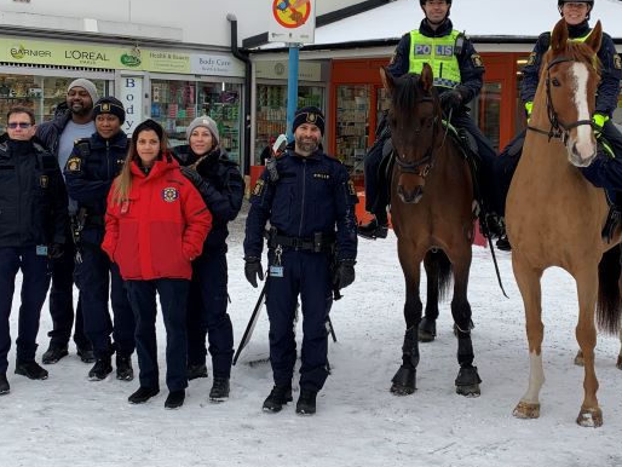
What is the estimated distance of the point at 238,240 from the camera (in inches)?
472

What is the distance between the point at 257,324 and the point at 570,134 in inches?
149

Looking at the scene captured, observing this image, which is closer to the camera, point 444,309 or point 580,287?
point 580,287

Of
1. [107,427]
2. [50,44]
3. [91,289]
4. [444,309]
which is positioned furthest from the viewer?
[50,44]

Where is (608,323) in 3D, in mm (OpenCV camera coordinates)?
(2266, 684, 6165)

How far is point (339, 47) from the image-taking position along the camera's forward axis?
1401 cm

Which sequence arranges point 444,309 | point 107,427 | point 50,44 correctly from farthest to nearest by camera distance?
1. point 50,44
2. point 444,309
3. point 107,427

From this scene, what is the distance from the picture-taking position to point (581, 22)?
5.32 meters

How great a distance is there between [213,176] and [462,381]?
85.3 inches

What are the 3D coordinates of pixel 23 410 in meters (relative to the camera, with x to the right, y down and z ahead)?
(-1.75, 1.07, 5.15)

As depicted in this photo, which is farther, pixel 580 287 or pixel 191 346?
pixel 191 346

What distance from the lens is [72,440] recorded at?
15.4ft

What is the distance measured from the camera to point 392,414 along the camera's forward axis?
516cm

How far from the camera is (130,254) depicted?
5.03m

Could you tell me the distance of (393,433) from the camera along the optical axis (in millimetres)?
4827

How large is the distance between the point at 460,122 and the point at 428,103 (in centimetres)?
93

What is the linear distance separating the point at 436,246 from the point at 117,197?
7.03ft

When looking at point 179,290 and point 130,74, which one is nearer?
point 179,290

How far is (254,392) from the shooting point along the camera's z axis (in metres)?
5.57

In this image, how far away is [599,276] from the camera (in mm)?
6149

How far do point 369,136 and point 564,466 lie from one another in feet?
42.0

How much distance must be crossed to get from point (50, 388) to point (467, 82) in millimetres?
3566

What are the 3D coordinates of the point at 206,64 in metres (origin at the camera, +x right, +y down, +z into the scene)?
(-1.98, -3.21, 15.32)
